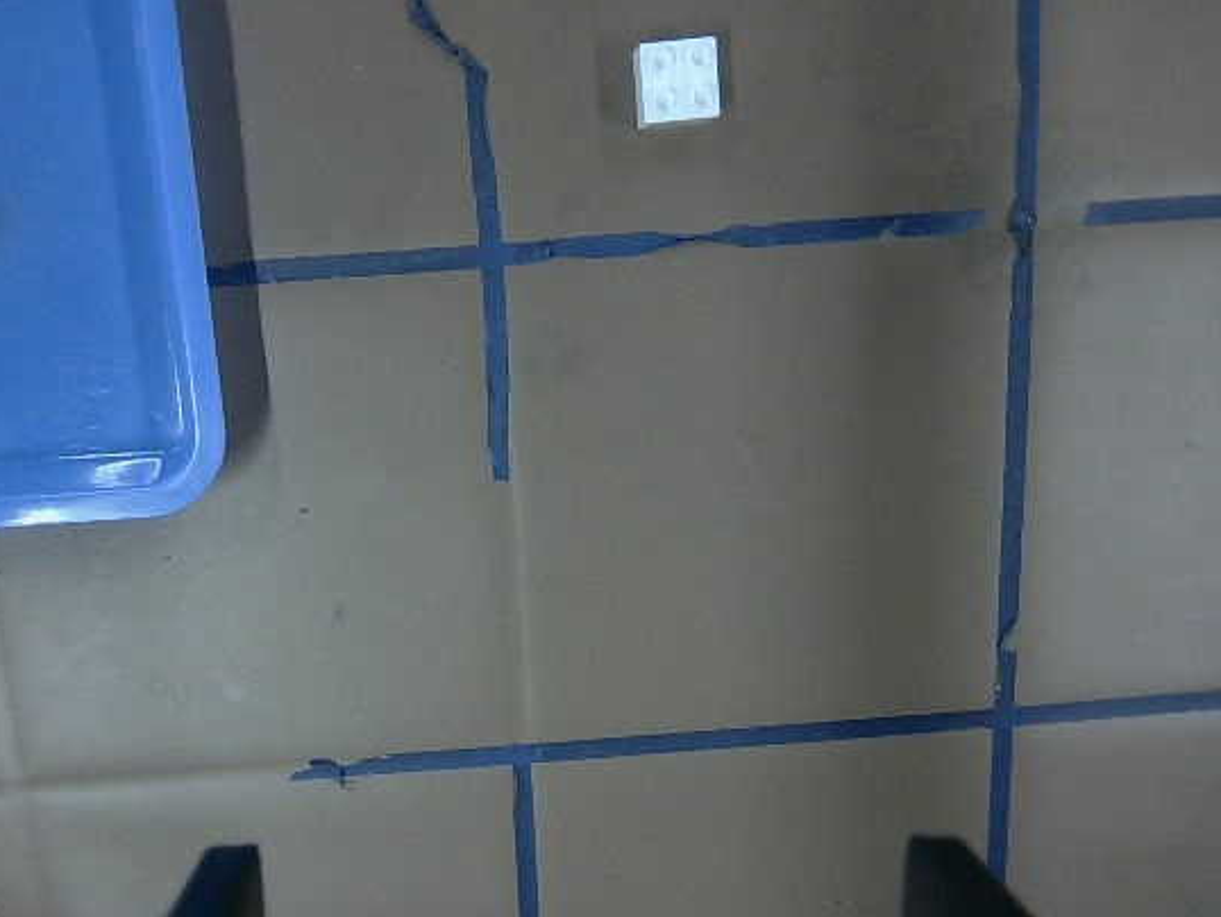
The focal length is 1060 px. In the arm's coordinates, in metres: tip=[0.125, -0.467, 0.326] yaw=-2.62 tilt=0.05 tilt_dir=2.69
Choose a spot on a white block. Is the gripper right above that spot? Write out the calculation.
White block: pixel (679, 85)
Spot straight below the gripper: (507, 501)
Offset right in the picture ≈ 0.074 m
Offset up in the picture ≈ 0.175 m
Picture right, in the arm's axes = (cos(yaw), sin(yaw)) = (cos(-2.62), sin(-2.62)) = (-0.867, -0.498)
Picture up, in the arm's axes = (-sin(yaw), cos(yaw)) = (0.498, -0.867)
Move = offset right · picture right + offset up · picture up = 0.074 · (-0.867, -0.498) + 0.175 · (0.498, -0.867) = (0.023, -0.189) m
Target = tip + move = (0.125, -0.467) + (0.023, -0.189) = (0.148, -0.656) m
Distance to move = √(0.023² + (-0.189)²) = 0.190 m
Lined up (within 0.02 m)? 0.190 ≥ 0.02, so no
